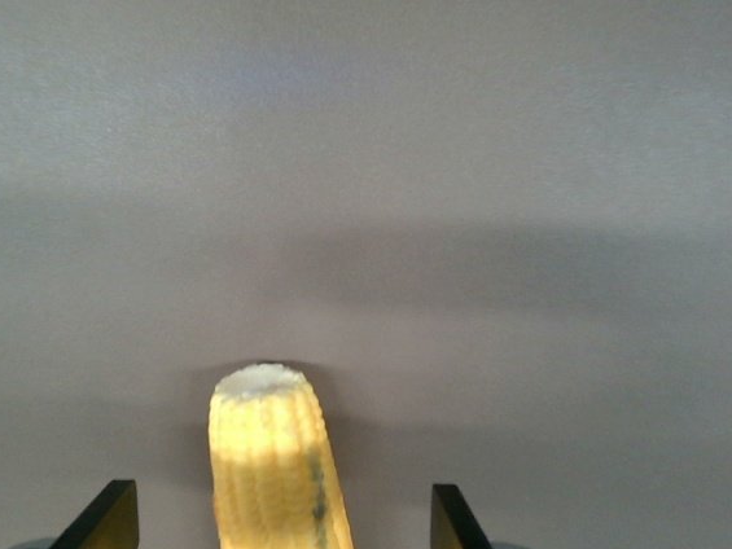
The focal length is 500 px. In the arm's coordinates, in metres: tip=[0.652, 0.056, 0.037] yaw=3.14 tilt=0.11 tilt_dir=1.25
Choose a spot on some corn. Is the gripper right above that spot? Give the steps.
Corn: pixel (277, 506)
Where the gripper would land: (288, 495)
Error right in the image: about -0.003 m
Error up in the image: about 0.002 m
Image right, in the arm's axes = (cos(yaw), sin(yaw)) = (cos(3.14), sin(3.14)) = (-1.000, 0.002)
Image up, in the arm's axes = (-sin(yaw), cos(yaw)) = (-0.002, -1.000)
Move = error right * image right + error up * image up = -0.003 * (-1.000, 0.002) + 0.002 * (-0.002, -1.000) = (0.003, -0.002) m
New position = tip + move = (0.652, 0.056) + (0.003, -0.002) = (0.655, 0.054) m
Length of the move = sqrt(0.003^2 + (-0.002)^2) = 0.004 m
Lined up (within 0.02 m)? 0.004 < 0.02, so yes
